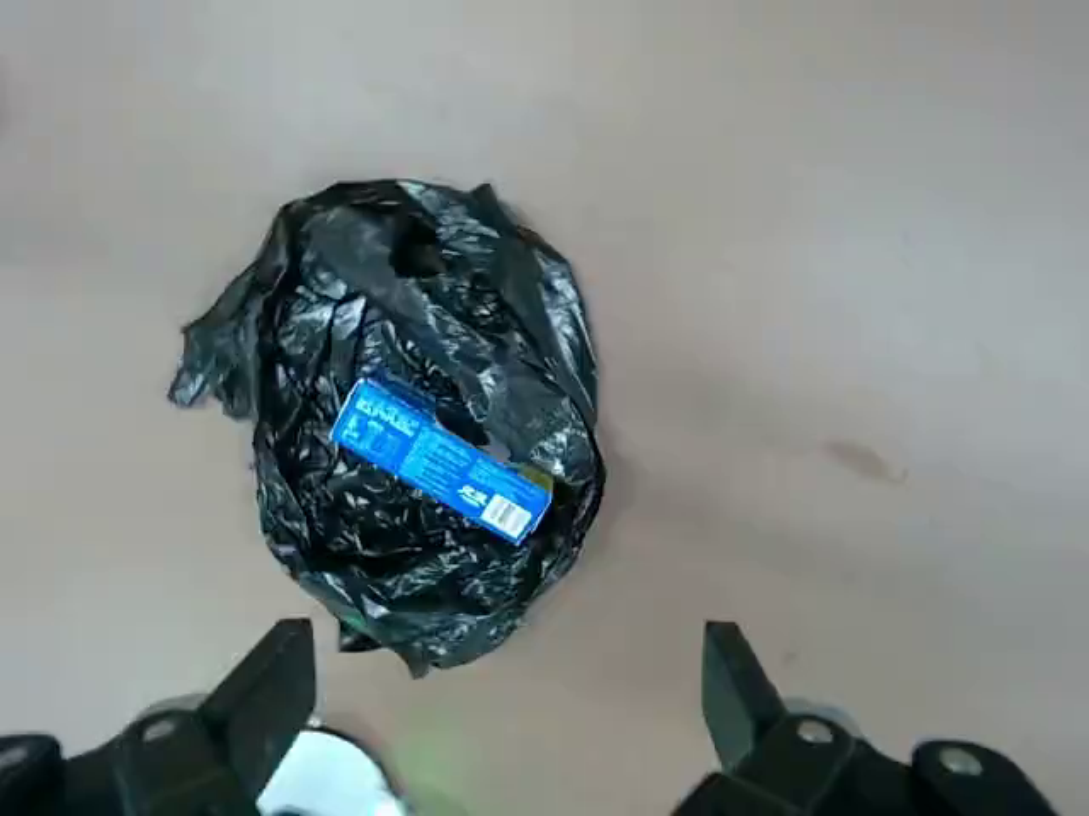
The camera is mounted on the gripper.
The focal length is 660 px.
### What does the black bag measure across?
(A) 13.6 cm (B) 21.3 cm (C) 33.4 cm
(C) 33.4 cm

